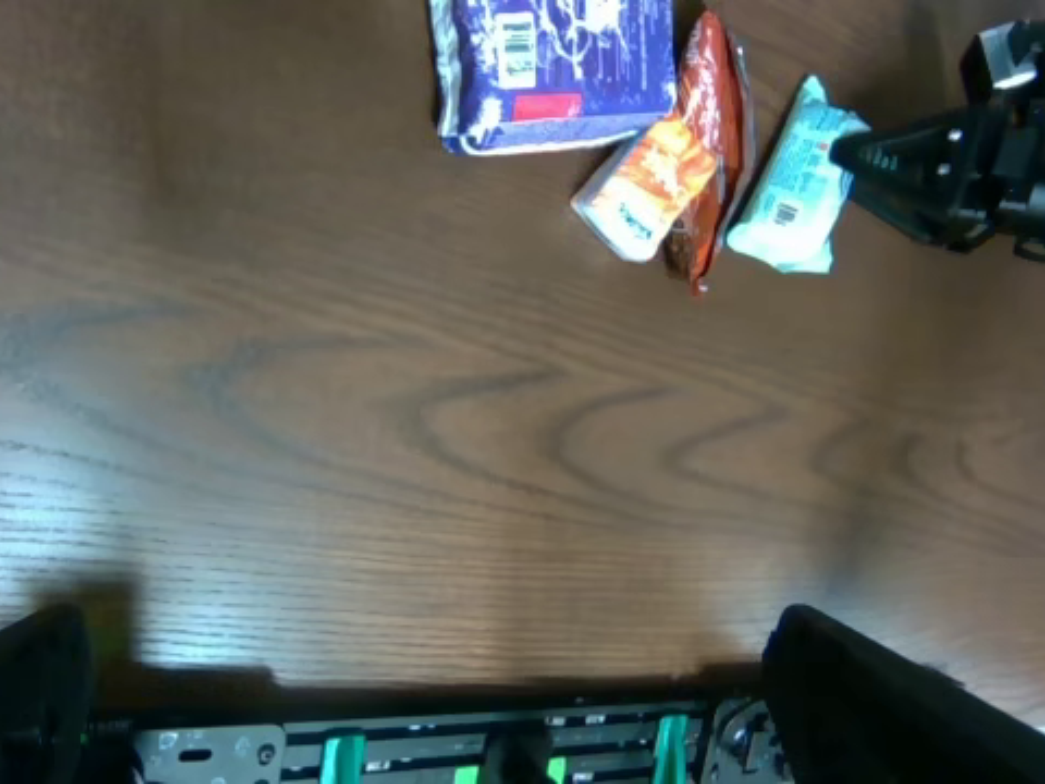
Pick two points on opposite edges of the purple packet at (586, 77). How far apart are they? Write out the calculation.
Real span ≈ 12.5 cm
Endpoints: (440, 77), (675, 77)
Span in pixels = 675 - 440 = 235 px
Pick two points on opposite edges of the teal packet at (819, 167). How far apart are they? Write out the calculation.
Real span ≈ 10.9 cm
Endpoints: (771, 265), (848, 111)
Span in pixels = √((848 - 771)² + (265 - 111)²) = 172 px
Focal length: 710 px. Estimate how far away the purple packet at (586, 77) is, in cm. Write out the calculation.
Depth = focal length × real span / span in pixels = 710 × 12.5 / 235 = 37.8 cm
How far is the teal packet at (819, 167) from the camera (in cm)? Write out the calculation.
Depth = focal length × real span / span in pixels = 710 × 10.9 / 172 = 45.0 cm
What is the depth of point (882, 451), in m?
0.575
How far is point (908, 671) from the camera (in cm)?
7.2
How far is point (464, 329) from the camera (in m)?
0.406
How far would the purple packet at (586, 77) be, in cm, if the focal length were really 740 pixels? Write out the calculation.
Depth = focal length × real span / span in pixels = 740 × 12.5 / 235 = 39.4 cm
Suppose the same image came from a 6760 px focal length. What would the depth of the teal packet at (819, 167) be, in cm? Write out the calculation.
Depth = focal length × real span / span in pixels = 6760 × 10.9 / 172 = 428.4 cm
